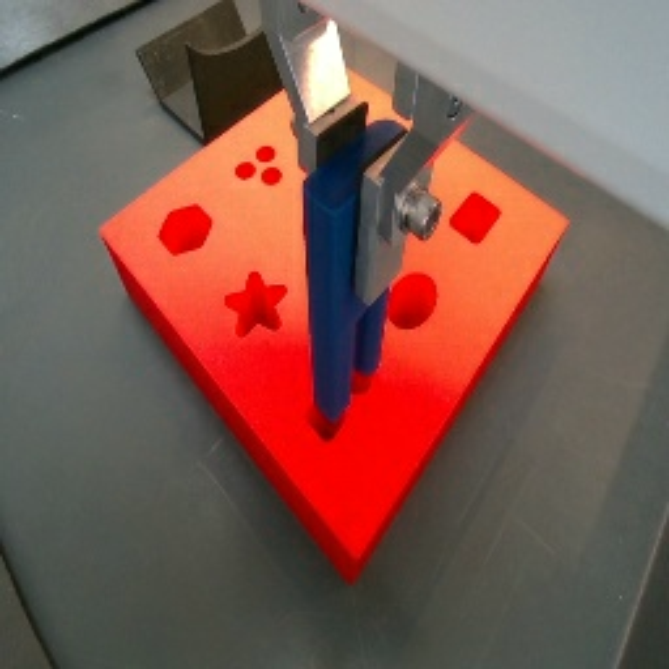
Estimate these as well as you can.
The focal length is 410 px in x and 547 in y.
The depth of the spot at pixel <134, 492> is 25 centimeters.
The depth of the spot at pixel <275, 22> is 10 centimeters.
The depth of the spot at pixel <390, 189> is 11 centimeters.
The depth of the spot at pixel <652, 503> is 25 centimeters.
